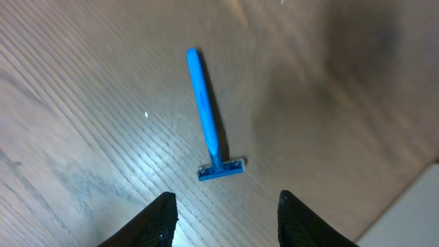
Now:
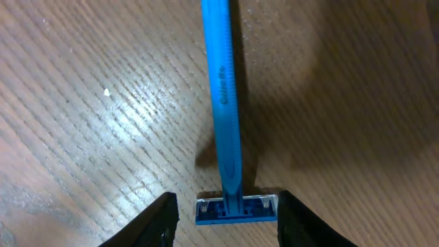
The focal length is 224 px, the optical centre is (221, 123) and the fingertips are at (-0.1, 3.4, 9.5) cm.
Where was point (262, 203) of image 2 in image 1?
[234, 163]
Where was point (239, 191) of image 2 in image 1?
[218, 152]
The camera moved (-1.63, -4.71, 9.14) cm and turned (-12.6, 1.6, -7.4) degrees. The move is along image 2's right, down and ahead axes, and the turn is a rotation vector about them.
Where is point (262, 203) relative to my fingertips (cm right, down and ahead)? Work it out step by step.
Same point in image 1: (234, 163)
Lens distortion: small
Corrected for the turn = (234, 163) rotated by (12.6, -1.6, 7.4) degrees = (226, 114)
Shift in y = 114 - 203 = -89 px
Pixels from centre = 114 - 123 = -9 px
Depth = (focal length * move down - pixels from centre * move ahead) / shift = (224 * (-4.71) - (-9) * 9.14) / (-89) = (-1055.04 - (-82.26)) / (-89) = -972.78 / (-89) = 10.9 cm
Right of the camera = (x - centre x) * depth / focal length = (262 - 221) * 10.9 / 224 = 2.0 cm
Down from the camera = (y - centre y) * depth / focal length = (203 - 123) * 10.9 / 224 = 3.9 cm
Offset = (right, down, depth) - fingertips = (2.0, 3.9, 10.9) - (-0.1, 3.4, 9.5) = (2.1, 0.5, 1.4) cm
Would the fingertips close on that exact spot? maybe
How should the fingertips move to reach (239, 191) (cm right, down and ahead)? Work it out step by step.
Same point in image 1: (218, 152)
Lens distortion: small
Corrected for the turn = (218, 152) rotated by (12.6, -1.6, 7.4) degrees = (211, 102)
Shift in y = 102 - 191 = -89 px
Pixels from centre = 102 - 123 = -21 px
Depth = (focal length * move down - pixels from centre * move ahead) / shift = (224 * (-4.71) - (-21) * 9.14) / (-89) = (-1055.04 - (-191.94)) / (-89) = -863.1 / (-89) = 9.7 cm
Right of the camera = (x - centre x) * depth / focal length = (239 - 221) * 9.7 / 224 = 0.8 cm
Down from the camera = (y - centre y) * depth / focal length = (191 - 123) * 9.7 / 224 = 2.9 cm
Offset = (right, down, depth) - fingertips = (0.8, 2.9, 9.7) - (-0.1, 3.4, 9.5) = (0.9, -0.5, 0.2) cm
Would the fingertips close on that exact spot? yes
